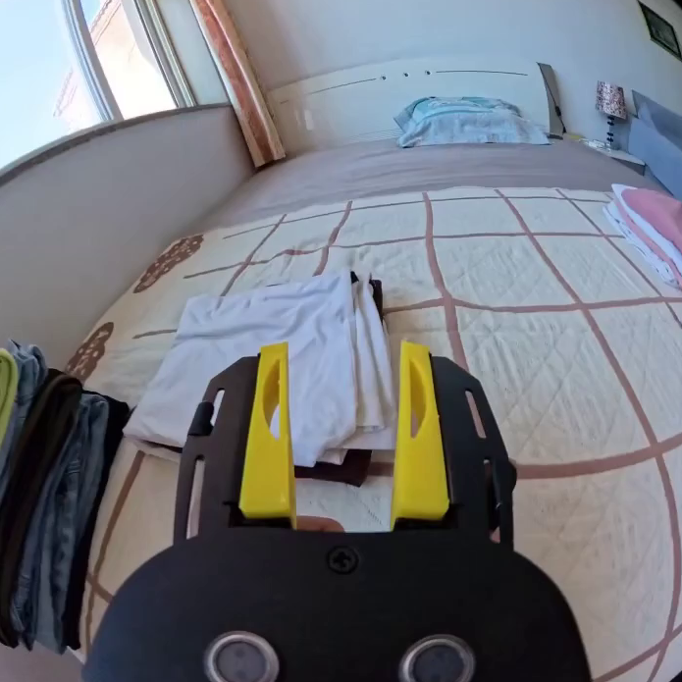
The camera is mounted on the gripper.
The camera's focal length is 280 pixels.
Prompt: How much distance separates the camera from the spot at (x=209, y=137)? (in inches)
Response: ~48.2 inches

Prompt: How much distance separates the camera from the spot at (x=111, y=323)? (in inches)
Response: ~24.3 inches

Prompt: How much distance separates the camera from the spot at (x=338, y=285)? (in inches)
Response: ~14.2 inches

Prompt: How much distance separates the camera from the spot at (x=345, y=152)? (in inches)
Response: ~58.1 inches

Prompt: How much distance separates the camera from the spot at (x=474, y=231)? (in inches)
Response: ~19.8 inches

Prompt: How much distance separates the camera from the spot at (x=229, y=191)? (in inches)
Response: ~55.6 inches

